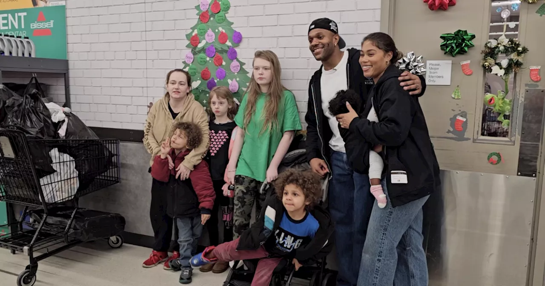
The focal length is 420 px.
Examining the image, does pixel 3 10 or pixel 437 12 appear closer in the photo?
pixel 437 12

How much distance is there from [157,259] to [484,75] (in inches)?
111

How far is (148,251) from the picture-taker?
150 inches

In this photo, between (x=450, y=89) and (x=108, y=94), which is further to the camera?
(x=108, y=94)

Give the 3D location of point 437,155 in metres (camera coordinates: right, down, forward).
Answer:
(1.14, 0.09, 2.92)

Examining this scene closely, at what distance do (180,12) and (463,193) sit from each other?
263cm

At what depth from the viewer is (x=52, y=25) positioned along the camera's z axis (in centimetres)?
421

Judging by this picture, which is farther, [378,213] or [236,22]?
[236,22]

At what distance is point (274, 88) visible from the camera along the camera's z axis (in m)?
3.02

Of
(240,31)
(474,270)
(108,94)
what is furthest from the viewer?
(108,94)

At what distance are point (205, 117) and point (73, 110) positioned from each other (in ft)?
5.78

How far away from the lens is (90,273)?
10.9 ft

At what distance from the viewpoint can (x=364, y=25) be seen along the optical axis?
9.74 feet

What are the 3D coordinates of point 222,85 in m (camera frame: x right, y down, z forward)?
(-0.41, -0.48, 3.52)

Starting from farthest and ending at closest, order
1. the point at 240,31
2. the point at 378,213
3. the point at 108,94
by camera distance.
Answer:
the point at 108,94 → the point at 240,31 → the point at 378,213

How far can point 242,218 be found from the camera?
3.09 meters

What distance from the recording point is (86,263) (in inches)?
138

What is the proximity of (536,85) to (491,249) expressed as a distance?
3.51ft

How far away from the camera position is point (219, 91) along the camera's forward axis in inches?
127

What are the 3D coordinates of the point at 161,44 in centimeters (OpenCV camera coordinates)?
(-98, -87, 373)

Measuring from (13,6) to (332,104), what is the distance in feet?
12.6

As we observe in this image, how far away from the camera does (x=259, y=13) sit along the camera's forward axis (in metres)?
3.30

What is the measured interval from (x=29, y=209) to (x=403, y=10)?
3757 mm
